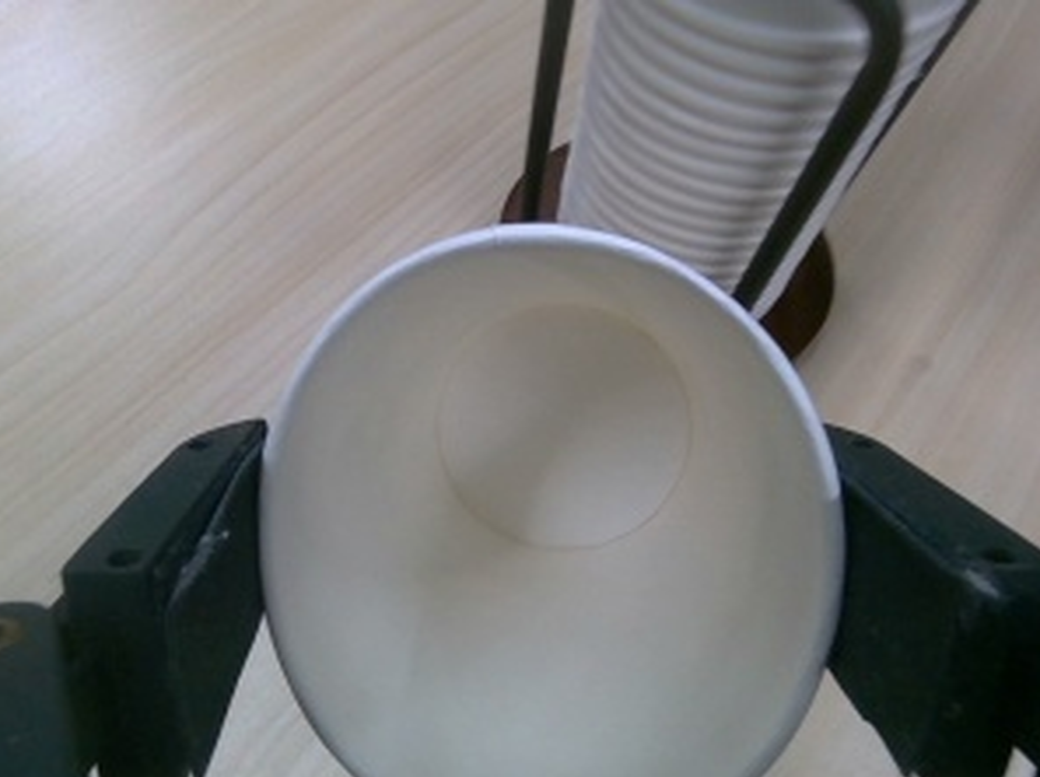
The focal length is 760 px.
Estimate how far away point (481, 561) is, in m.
0.119
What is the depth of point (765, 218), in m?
0.179
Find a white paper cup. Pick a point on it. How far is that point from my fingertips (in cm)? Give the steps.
Where the fingertips would meet: pixel (513, 470), depth ≈ 11.4 cm
White paper cup: pixel (555, 491), depth ≈ 12.3 cm
Ahead = object depth − fingertip depth = 12.3 − 11.4 = 0.9 cm
Right of the fingertips ≈ 0.8 cm
Down from the fingertips ≈ 0.4 cm
Total distance = √(ahead² + right² + down²) = √(0.9² + 0.8² + 0.4²) = 1.3 cm
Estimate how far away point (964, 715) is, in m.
0.067
